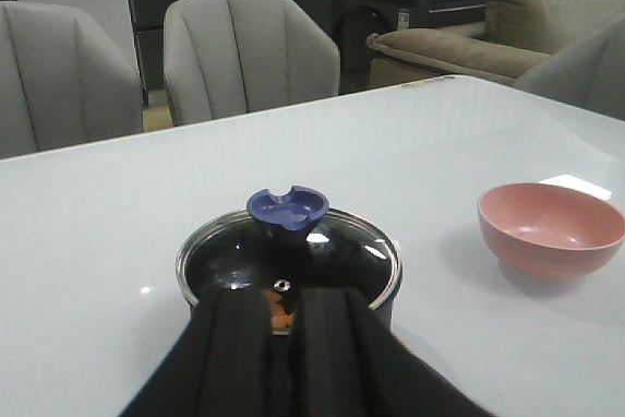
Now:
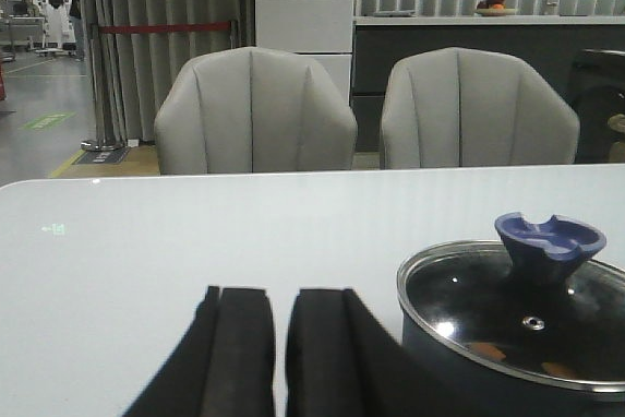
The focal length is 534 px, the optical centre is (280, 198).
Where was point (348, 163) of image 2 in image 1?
[139, 118]
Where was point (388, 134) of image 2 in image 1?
[173, 82]
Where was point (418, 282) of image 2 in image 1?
[196, 263]
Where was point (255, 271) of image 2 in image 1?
[51, 269]
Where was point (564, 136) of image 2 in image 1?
[329, 66]
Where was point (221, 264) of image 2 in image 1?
[13, 270]
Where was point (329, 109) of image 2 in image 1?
[108, 64]
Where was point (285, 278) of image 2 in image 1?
[83, 270]
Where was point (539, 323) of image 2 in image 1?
[286, 284]
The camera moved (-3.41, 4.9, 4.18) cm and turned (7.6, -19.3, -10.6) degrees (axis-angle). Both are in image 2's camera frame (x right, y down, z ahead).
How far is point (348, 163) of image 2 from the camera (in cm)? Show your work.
Same point in image 1: (139, 118)
Lens distortion: small
With the camera's turn undone = (139, 118) rotated by (-7.6, 19.3, 10.6) degrees = (332, 184)
Shift in y = 184 - 163 = 21 px
Pixels from centre = 184 - 198 = -14 px
Depth = (focal length * move down - pixels from centre * move ahead) / shift = (534 * 4.9 - (-14) * 4.18) / 21 = (2616.6 - (-58.52)) / 21 = 2675.12 / 21 = 127.4 cm
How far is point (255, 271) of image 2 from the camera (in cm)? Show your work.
Same point in image 1: (51, 269)
Lens distortion: small
With the camera's turn undone = (51, 269) rotated by (-7.6, 19.3, 10.6) degrees = (226, 309)
Shift in y = 309 - 271 = 38 px
Pixels from centre = 309 - 198 = 111 px
Depth = (focal length * move down - pixels from centre * move ahead) / shift = (534 * 4.9 - 111 * 4.18) / 38 = (2616.6 - 463.98) / 38 = 2152.62 / 38 = 56.6 cm
